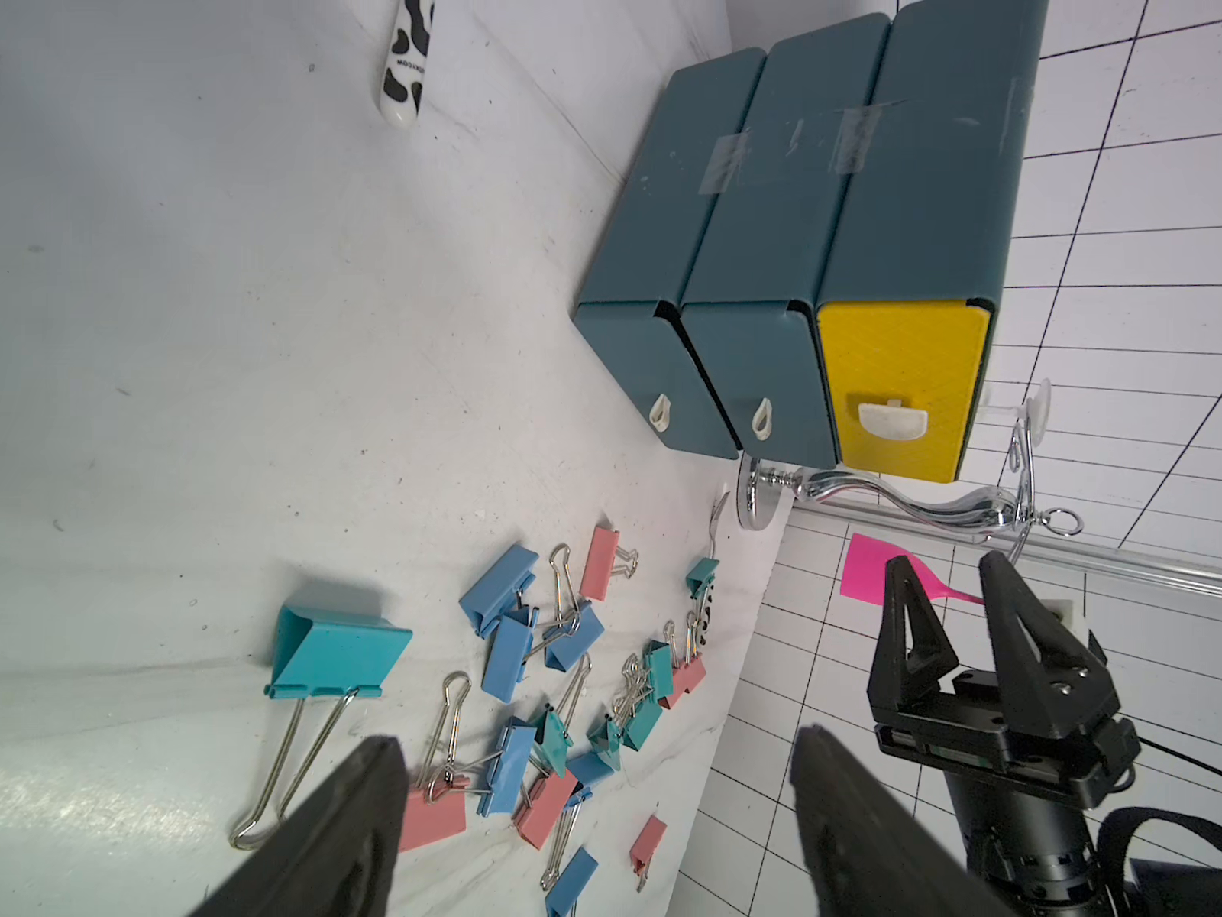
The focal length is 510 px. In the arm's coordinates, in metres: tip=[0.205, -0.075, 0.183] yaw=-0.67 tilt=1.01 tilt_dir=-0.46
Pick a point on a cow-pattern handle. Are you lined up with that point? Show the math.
Cow-pattern handle: pixel (402, 81)
Where the gripper would land if lowered vertically: (187, 534)
Offset right in the image ≈ 0.100 m
Offset up in the image ≈ 0.154 m
Image right, in the arm's axes = (cos(yaw), sin(yaw)) = (cos(-0.67), sin(-0.67)) = (0.784, -0.621)
Image up, in the arm's axes = (-sin(yaw), cos(yaw)) = (0.621, 0.784)
Move = offset right × image right + offset up × image up = 0.100 × (0.784, -0.621) + 0.154 × (0.621, 0.784) = (0.174, 0.059) m
New position = tip + move = (0.205, -0.075) + (0.174, 0.059) = (0.379, -0.016) m
Distance to move = √(0.174² + 0.059²) = 0.184 m
Lined up (within 0.02 m)? 0.184 ≥ 0.02, so no
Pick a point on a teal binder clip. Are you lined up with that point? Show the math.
Teal binder clip: pixel (337, 654)
Where the gripper would land if lowered vertically: (187, 534)
Offset right in the image ≈ 0.034 m
Offset up in the image ≈ -0.060 m
Image right, in the arm's axes = (cos(yaw), sin(yaw)) = (cos(-0.67), sin(-0.67)) = (0.784, -0.621)
Image up, in the arm's axes = (-sin(yaw), cos(yaw)) = (0.621, 0.784)
Move = offset right × image right + offset up × image up = 0.034 × (0.784, -0.621) + (-0.060) × (0.621, 0.784) = (-0.011, -0.068) m
New position = tip + move = (0.205, -0.075) + (-0.011, -0.068) = (0.194, -0.143) m
Distance to move = √((-0.011)² + (-0.068)²) = 0.069 m
Lined up (within 0.02 m)? 0.069 ≥ 0.02, so no
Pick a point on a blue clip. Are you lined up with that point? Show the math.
Blue clip: pixel (505, 581)
Where the gripper would land if lowered vertically: (187, 534)
Offset right in the image ≈ 0.141 m
Offset up in the image ≈ -0.078 m
Image right, in the arm's axes = (cos(yaw), sin(yaw)) = (cos(-0.67), sin(-0.67)) = (0.784, -0.621)
Image up, in the arm's axes = (-sin(yaw), cos(yaw)) = (0.621, 0.784)
Move = offset right × image right + offset up × image up = 0.141 × (0.784, -0.621) + (-0.078) × (0.621, 0.784) = (0.062, -0.149) m
New position = tip + move = (0.205, -0.075) + (0.062, -0.149) = (0.267, -0.224) m
Distance to move = √(0.062² + (-0.149)²) = 0.161 m
Lined up (within 0.02 m)? 0.161 ≥ 0.02, so no
